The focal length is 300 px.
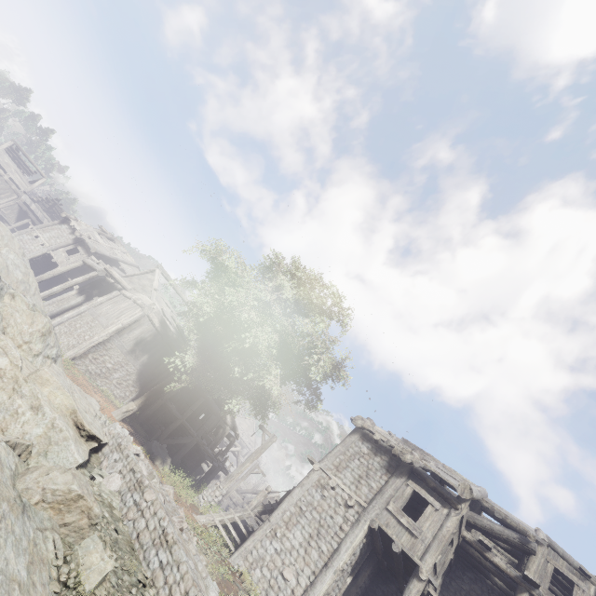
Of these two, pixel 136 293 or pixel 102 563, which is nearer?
pixel 102 563

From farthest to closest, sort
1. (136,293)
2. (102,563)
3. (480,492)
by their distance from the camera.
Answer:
(136,293) → (480,492) → (102,563)

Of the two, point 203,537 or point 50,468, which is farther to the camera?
point 203,537

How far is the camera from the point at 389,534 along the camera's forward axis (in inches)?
431

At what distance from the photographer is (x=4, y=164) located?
1373 inches

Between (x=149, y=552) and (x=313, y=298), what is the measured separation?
40.5ft

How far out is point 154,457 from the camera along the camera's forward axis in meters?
14.7

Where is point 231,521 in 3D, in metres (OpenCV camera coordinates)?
(-3.03, 10.15, 13.56)

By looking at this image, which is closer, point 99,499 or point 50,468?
point 50,468

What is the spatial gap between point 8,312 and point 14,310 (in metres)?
0.19

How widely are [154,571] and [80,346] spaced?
1472 centimetres

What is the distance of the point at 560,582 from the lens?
13.7m

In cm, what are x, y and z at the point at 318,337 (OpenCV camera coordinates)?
(105, 199, 1498)

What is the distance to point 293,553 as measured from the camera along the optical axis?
10.9 meters

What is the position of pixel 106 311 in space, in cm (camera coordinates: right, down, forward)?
(-1313, 93, 2045)

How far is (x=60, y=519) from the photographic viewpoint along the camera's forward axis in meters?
5.03

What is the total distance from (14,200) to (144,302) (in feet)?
101

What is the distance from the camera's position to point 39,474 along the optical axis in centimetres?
498

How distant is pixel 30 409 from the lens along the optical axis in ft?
20.8

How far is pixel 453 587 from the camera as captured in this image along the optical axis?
12.9 metres

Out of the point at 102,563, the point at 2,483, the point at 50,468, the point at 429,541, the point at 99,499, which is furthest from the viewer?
the point at 429,541

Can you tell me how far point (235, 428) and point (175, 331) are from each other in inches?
473

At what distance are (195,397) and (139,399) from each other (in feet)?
29.4
